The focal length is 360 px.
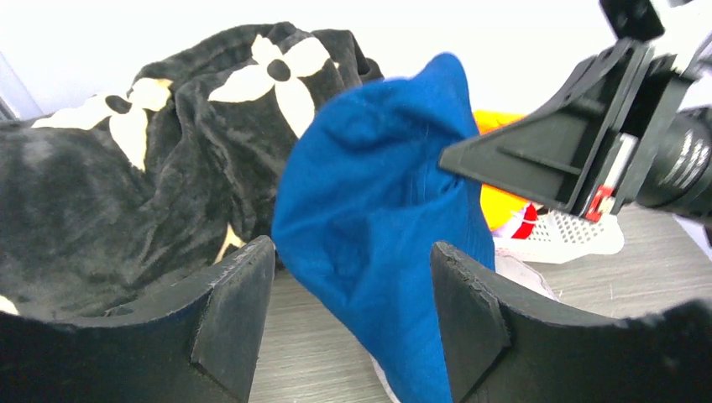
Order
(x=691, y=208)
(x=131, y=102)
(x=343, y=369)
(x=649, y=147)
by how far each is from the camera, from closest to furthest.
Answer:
(x=649, y=147) < (x=691, y=208) < (x=131, y=102) < (x=343, y=369)

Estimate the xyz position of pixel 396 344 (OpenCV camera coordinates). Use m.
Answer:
(0.024, 0.084, 0.215)

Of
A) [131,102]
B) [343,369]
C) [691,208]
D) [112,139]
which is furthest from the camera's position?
[343,369]

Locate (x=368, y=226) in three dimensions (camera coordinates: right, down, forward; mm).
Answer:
(8, 14, 226)

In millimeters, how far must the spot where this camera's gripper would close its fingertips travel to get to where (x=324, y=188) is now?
99

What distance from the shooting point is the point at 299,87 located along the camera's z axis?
417mm

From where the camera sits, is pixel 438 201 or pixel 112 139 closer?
pixel 438 201

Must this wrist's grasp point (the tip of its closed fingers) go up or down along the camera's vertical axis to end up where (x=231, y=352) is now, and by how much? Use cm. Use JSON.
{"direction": "down", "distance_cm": 2.3}

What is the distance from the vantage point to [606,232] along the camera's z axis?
565mm

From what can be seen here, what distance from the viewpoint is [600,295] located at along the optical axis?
0.60 meters

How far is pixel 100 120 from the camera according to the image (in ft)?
1.24

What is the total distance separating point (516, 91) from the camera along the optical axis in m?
0.69

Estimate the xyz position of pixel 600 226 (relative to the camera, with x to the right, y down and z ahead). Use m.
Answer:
(0.395, 0.036, 0.580)

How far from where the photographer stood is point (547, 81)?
68.2cm

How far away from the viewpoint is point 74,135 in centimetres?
35.9

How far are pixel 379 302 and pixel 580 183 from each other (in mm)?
135

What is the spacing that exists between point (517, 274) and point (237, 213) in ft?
0.99

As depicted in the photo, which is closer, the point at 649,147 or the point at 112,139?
the point at 649,147

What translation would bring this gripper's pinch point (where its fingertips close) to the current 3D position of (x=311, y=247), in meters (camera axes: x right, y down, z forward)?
(-0.027, 0.011, 0.093)

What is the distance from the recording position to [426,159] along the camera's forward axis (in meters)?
0.24

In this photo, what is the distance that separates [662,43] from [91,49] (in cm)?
63.4

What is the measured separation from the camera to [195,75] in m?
0.41

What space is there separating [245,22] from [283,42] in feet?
0.34

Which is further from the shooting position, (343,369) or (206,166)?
(343,369)

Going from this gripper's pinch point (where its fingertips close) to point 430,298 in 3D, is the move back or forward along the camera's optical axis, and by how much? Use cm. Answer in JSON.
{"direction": "forward", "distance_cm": 6.6}

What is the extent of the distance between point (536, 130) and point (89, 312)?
417 millimetres

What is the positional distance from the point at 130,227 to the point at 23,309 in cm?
10.9
